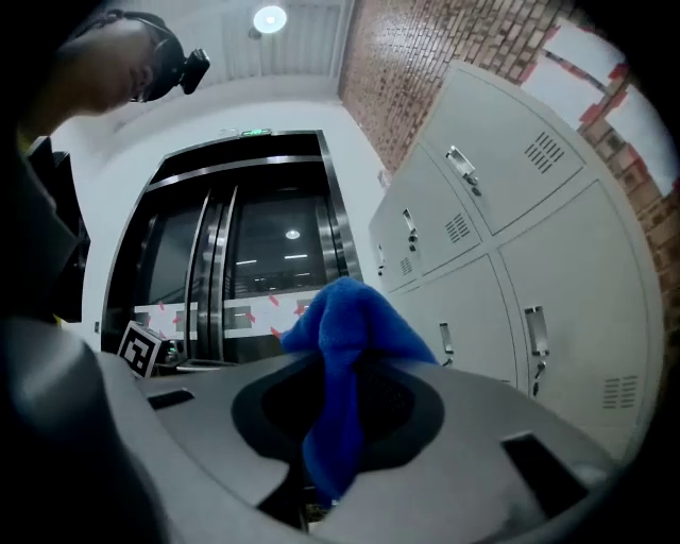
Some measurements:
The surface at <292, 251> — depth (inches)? 44.6
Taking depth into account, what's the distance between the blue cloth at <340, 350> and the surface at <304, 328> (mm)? 31
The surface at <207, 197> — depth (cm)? 113.8
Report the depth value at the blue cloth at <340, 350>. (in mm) 90
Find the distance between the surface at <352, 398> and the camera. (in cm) 8.6
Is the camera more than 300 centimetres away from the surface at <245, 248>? no
